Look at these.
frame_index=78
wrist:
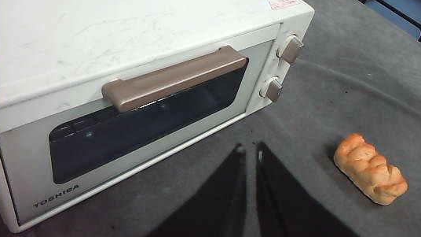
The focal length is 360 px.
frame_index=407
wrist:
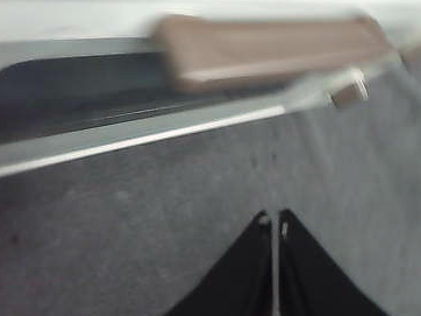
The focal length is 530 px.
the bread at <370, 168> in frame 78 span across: 5.7 cm
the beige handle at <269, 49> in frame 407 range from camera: 20.9 cm
